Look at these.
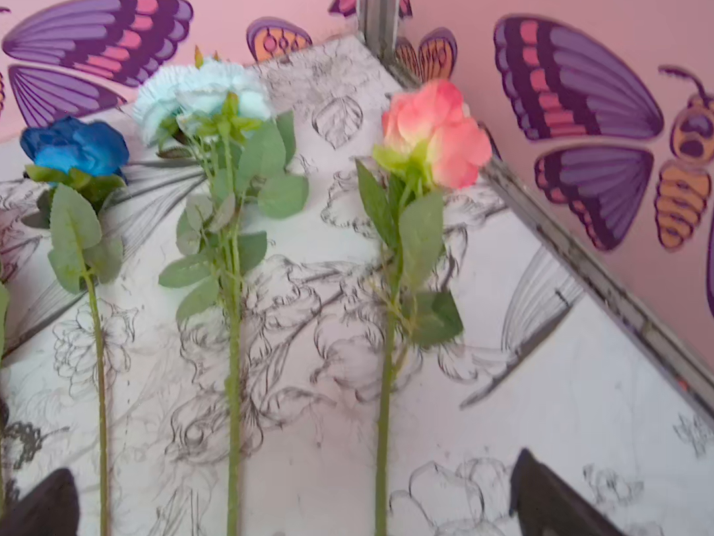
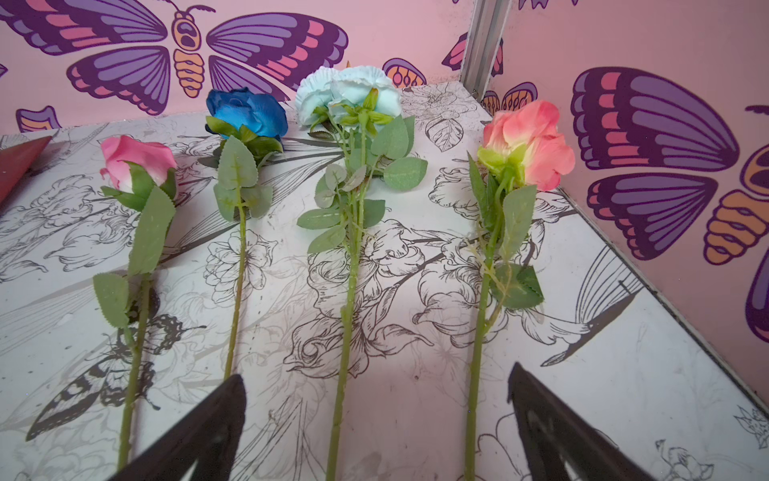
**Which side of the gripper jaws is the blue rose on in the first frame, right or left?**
left

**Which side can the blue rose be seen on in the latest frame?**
left

